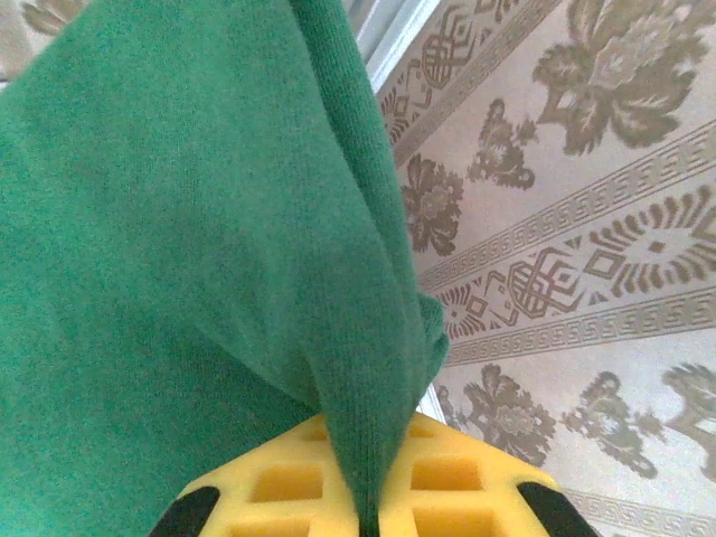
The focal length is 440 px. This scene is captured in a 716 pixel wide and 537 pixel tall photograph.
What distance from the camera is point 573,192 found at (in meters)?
0.189

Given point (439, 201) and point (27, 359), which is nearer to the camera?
point (27, 359)

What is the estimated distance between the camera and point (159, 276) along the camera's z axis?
11.9cm

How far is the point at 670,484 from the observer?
0.179 meters

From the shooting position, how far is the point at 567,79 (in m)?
0.181

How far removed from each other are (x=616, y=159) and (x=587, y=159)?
0.49 inches

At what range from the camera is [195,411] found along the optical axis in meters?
0.119

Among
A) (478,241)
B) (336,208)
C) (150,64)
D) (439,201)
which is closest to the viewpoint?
(336,208)

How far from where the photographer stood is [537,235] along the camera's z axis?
0.693ft

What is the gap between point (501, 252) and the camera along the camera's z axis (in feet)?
0.770

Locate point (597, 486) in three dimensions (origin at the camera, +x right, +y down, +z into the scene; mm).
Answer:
(115, 106, 210)

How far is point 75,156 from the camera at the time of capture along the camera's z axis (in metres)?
0.121

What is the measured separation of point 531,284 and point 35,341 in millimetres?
205

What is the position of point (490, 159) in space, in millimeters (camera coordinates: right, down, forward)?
(68, -57, 228)

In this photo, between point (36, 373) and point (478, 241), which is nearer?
point (36, 373)

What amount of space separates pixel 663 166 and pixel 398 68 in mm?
178

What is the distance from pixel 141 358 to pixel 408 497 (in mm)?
93

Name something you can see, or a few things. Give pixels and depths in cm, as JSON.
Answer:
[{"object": "green cloth", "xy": [168, 224], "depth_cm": 11.6}]
